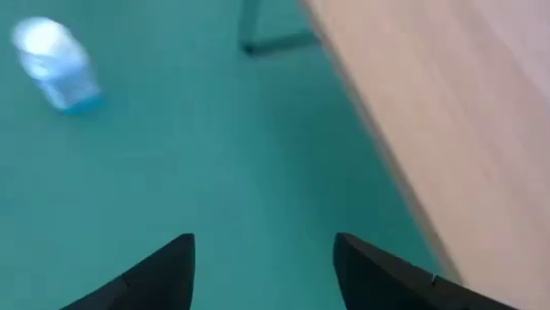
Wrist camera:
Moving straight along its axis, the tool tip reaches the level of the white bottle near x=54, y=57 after 8.2 in.
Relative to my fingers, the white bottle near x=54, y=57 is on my left.
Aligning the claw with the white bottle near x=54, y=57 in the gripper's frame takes 6.4 in to the left and 2.4 in up.
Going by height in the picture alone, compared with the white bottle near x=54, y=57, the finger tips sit lower.
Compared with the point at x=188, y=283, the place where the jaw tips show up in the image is higher.
